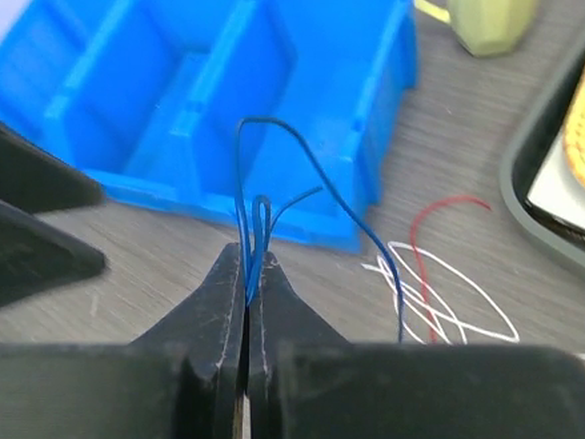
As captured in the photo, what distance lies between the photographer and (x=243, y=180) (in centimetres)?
52.2

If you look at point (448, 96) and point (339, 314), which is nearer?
point (339, 314)

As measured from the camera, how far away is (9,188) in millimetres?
297

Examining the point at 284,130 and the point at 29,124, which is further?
the point at 29,124

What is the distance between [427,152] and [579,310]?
0.179m

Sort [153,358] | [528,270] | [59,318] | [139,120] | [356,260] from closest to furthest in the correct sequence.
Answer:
1. [153,358]
2. [528,270]
3. [356,260]
4. [59,318]
5. [139,120]

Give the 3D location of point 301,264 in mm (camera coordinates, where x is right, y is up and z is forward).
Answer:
(8, -40, 468)

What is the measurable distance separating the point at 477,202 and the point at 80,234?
1.313 ft

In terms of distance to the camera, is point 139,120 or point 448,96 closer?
point 448,96

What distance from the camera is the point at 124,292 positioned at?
50.3 centimetres

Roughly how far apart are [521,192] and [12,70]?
55.1cm

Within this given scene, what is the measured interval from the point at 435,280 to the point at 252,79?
250mm

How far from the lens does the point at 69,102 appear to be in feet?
1.593

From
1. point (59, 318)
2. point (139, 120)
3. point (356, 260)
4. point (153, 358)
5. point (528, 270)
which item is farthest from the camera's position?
point (139, 120)

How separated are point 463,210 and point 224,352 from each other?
0.410 metres

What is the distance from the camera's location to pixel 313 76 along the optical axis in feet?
1.850

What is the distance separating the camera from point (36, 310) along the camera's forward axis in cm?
52.1

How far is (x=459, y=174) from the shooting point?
47.0 cm

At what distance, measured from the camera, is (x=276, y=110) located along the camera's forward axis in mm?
553

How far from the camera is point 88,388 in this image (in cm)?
3.2

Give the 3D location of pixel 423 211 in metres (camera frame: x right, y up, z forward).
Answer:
(0.113, 0.007, 0.462)

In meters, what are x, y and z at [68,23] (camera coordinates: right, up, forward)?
(-0.284, 0.249, 0.634)

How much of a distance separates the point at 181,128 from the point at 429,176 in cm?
22.3
